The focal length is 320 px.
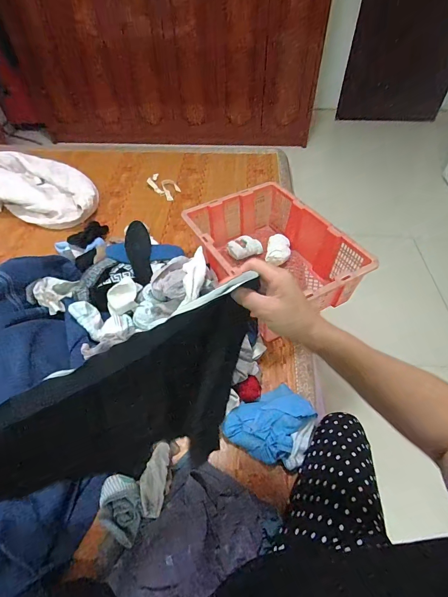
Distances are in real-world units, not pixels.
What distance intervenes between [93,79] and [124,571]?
250.3 cm

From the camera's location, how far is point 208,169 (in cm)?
138.3

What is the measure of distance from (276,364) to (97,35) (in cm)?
223.1

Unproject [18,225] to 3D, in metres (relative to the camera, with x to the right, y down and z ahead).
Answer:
(-0.744, -0.265, 1.158)

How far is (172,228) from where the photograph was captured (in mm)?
1134

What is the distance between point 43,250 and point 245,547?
968mm

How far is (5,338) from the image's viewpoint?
24.88 inches

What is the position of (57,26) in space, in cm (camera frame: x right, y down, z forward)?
(-97.7, -159.6, 188.2)

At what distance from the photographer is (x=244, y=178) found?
1.346 m

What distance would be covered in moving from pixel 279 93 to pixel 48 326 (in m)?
1.852

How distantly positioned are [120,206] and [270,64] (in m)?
1.211

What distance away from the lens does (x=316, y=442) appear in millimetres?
656

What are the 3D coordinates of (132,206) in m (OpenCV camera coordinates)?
(-0.347, -0.351, 1.221)

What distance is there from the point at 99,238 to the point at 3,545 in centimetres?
79.8

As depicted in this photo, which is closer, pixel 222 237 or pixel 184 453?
pixel 184 453

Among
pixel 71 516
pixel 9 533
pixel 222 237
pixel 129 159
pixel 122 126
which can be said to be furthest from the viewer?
pixel 122 126

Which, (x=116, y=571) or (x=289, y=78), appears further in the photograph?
(x=289, y=78)

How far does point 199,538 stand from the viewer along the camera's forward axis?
0.555 metres

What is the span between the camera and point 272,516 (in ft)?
1.889

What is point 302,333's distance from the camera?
14.80 inches

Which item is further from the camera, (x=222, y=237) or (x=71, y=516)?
(x=222, y=237)

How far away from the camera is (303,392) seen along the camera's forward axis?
0.753 m

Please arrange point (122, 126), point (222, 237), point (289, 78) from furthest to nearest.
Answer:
1. point (122, 126)
2. point (289, 78)
3. point (222, 237)
